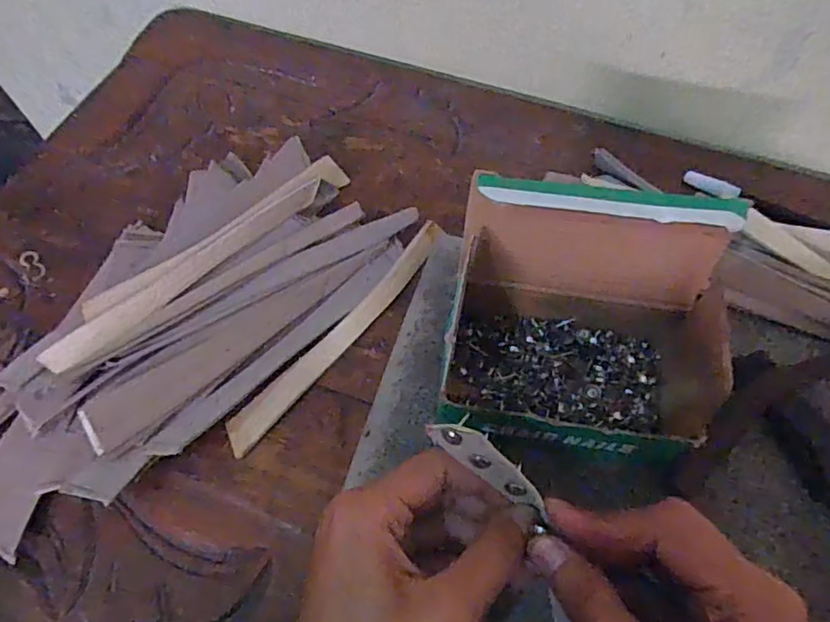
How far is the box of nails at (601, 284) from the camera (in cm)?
27.5
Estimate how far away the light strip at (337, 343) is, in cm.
34.8
